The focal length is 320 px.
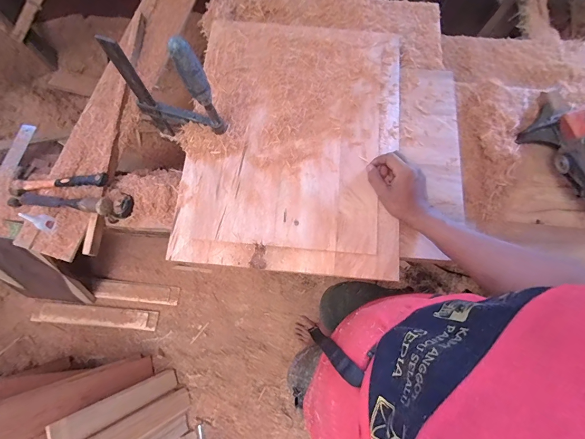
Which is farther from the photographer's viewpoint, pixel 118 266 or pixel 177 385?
pixel 118 266

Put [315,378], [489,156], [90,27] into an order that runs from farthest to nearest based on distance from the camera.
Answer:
[90,27] → [489,156] → [315,378]

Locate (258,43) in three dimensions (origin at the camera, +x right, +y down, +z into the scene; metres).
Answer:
(-0.073, -0.373, 0.675)

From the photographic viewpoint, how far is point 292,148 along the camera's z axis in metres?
0.600

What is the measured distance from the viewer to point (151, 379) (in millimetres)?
1243

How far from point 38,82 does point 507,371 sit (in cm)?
218.1

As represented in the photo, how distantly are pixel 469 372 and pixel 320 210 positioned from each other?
1.190 feet

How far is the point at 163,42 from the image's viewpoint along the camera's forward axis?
890mm

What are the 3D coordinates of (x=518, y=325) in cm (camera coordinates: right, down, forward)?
(17.0, 8.0, 24.1)

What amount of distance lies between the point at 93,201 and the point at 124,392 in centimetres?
77.8

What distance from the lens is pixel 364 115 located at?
622 millimetres

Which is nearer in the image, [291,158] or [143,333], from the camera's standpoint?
[291,158]

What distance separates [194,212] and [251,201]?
10.4 centimetres

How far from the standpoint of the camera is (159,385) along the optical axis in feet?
4.115

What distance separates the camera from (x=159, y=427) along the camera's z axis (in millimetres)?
1173

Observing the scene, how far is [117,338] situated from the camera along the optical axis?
4.567 feet

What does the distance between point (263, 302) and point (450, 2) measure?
143.1 cm

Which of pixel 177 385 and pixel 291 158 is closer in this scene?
pixel 291 158

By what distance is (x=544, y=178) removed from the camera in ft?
2.243

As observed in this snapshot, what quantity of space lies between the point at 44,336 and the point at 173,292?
56.8cm

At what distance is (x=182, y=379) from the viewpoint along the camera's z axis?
133.0cm

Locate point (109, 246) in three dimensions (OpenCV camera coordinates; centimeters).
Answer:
(-82.6, 12.0, 144.6)

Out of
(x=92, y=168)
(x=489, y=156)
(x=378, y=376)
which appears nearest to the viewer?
(x=378, y=376)
